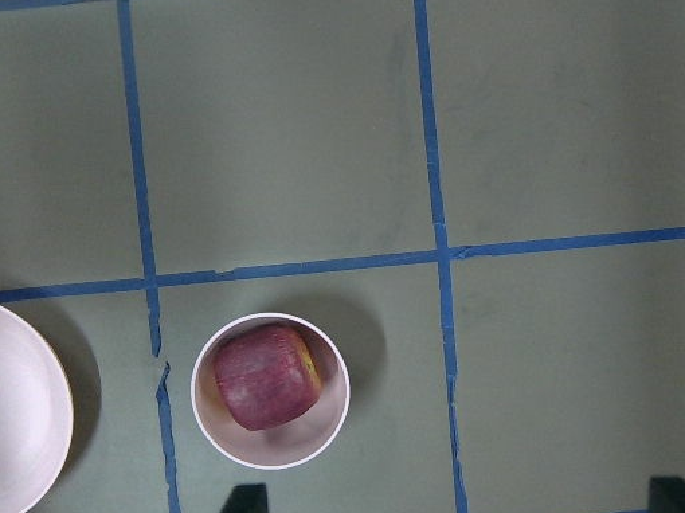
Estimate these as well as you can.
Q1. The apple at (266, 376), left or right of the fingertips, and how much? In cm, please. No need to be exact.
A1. 12 cm left.

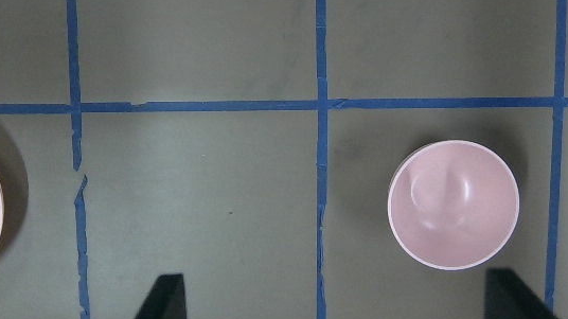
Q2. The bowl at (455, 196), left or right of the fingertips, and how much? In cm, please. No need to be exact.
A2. 14 cm right.

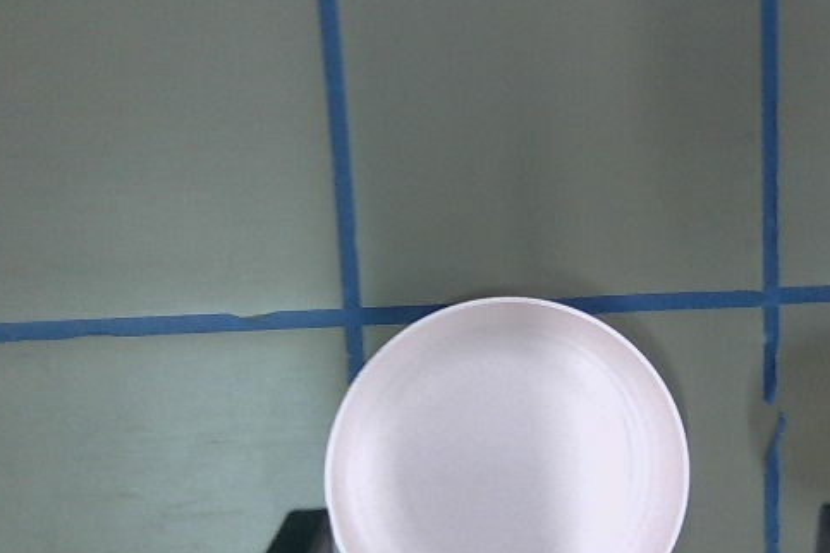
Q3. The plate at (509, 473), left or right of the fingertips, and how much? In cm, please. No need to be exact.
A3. 2 cm left.

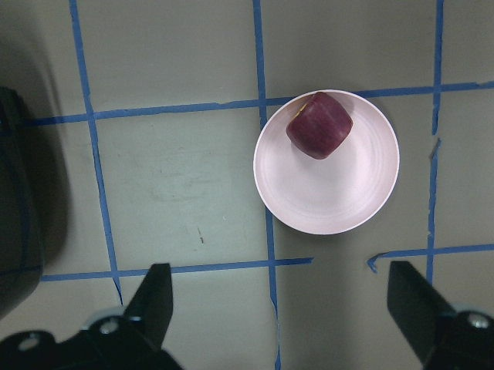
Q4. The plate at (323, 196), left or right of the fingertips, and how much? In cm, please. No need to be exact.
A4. 8 cm right.

